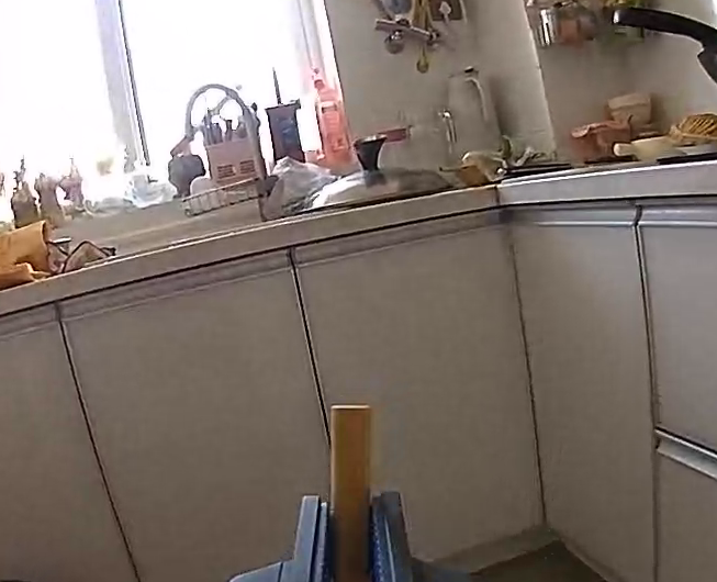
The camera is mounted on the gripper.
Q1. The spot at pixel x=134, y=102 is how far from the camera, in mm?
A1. Roughly 1667 millimeters.

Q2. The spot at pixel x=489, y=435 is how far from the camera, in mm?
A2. Roughly 1252 millimeters.

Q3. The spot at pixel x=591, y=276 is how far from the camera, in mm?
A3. Roughly 991 millimeters.

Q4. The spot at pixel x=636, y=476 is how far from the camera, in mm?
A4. Roughly 961 millimeters.

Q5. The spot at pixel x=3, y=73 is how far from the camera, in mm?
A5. Roughly 1580 millimeters.

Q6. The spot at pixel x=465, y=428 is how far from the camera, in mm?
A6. Roughly 1238 millimeters.

